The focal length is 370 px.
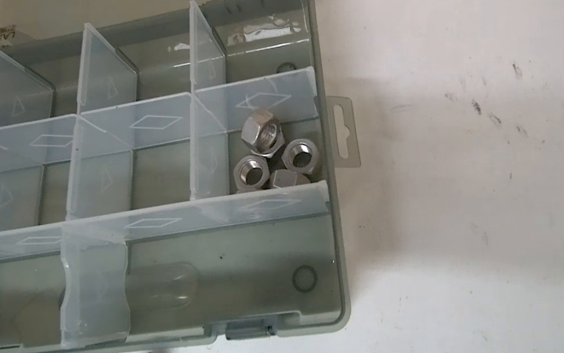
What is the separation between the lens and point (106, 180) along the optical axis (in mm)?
254

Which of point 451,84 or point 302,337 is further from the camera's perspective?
point 451,84

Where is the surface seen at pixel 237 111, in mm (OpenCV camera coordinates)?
(-28, -39, 245)

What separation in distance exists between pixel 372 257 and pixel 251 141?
0.101 metres

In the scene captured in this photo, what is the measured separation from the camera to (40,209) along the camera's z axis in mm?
290

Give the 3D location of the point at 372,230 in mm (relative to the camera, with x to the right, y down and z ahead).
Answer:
(59, 33, 234)

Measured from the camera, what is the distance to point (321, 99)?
8.61 inches

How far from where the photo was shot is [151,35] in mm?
275

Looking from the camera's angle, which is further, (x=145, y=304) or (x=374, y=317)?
(x=145, y=304)

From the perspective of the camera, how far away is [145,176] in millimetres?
279

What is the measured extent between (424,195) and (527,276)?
2.83 inches

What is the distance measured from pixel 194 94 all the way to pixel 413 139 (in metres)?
0.143

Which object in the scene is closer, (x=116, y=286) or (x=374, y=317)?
(x=374, y=317)

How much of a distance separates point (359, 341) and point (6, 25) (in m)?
0.398

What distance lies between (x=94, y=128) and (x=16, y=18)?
204 mm

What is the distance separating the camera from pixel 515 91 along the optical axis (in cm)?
24.2

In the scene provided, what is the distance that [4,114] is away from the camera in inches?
10.88

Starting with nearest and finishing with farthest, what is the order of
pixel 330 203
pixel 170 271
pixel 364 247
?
pixel 330 203 → pixel 364 247 → pixel 170 271

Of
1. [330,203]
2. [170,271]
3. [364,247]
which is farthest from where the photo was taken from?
[170,271]

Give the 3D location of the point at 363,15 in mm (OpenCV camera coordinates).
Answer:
(64, -114, 287)

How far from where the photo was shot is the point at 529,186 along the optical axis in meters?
0.221

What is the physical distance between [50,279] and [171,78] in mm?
160

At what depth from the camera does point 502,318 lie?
7.95 inches
